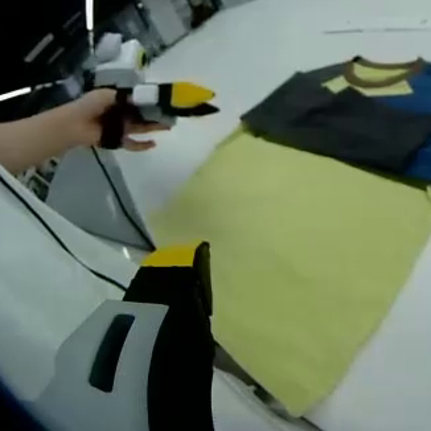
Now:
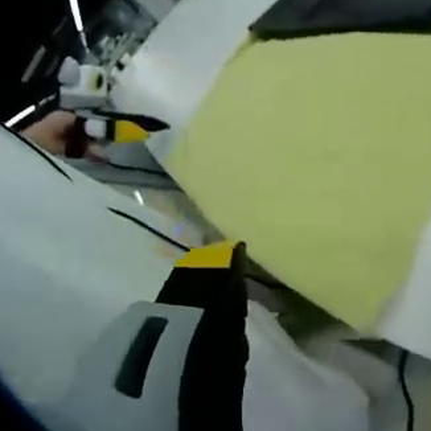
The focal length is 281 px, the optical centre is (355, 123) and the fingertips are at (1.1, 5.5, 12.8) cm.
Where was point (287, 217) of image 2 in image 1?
[249, 316]
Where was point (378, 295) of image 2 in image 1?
[313, 394]
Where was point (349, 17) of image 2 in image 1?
[331, 143]
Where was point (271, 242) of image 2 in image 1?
[233, 330]
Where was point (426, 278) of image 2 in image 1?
[355, 387]
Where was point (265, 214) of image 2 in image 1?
[231, 307]
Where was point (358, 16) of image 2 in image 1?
[339, 144]
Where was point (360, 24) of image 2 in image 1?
[339, 154]
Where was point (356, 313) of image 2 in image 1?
[295, 403]
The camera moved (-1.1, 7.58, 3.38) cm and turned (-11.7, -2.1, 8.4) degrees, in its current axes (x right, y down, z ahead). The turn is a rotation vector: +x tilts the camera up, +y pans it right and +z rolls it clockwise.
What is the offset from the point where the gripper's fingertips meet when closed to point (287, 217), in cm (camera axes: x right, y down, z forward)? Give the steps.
Same point in image 1: (249, 316)
Lens distortion: too large to triangulate
Depth ≈ 20.2 cm
Right of the camera ≈ -5.2 cm
Down from the camera ≈ 7.2 cm
Offset = (right, down, depth) - fingertips = (-5.2, 7.2, 20.2) - (1.1, 5.5, 12.8) = (-6.3, 1.7, 7.4) cm
Between the fingers? no
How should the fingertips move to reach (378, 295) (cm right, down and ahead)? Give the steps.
Same point in image 1: (313, 394)
Lens distortion: too large to triangulate
Depth ≈ 14.2 cm
Right of the camera ≈ 1.3 cm
Down from the camera ≈ 10.1 cm
Offset = (right, down, depth) - fingertips = (1.3, 10.1, 14.2) - (1.1, 5.5, 12.8) = (0.2, 4.6, 1.4) cm
Between the fingers? no
